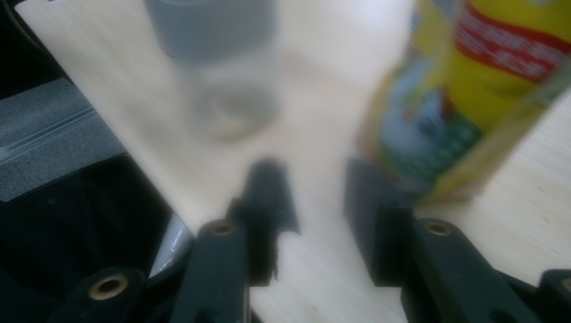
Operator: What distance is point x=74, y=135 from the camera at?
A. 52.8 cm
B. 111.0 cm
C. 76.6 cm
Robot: B. 111.0 cm
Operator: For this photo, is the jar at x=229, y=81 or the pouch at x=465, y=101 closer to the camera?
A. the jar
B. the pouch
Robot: B. the pouch
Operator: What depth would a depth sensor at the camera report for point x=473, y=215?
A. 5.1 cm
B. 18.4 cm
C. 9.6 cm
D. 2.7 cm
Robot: B. 18.4 cm
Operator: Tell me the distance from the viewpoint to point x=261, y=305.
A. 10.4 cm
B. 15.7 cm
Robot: B. 15.7 cm
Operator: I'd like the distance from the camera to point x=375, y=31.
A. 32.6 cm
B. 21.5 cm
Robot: A. 32.6 cm
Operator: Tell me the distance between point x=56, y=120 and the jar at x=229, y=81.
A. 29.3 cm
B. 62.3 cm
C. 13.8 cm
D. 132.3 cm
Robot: D. 132.3 cm
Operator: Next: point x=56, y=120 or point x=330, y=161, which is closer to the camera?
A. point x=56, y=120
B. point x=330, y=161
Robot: B. point x=330, y=161
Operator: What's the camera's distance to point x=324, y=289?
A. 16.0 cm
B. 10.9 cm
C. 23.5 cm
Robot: A. 16.0 cm
